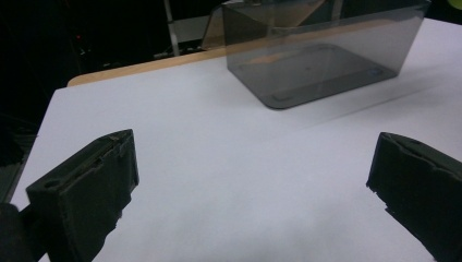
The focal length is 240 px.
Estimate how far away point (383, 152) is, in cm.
8.4
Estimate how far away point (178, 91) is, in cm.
34.6
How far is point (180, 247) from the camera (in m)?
0.168
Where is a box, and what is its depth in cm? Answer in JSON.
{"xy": [313, 48], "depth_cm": 25.7}
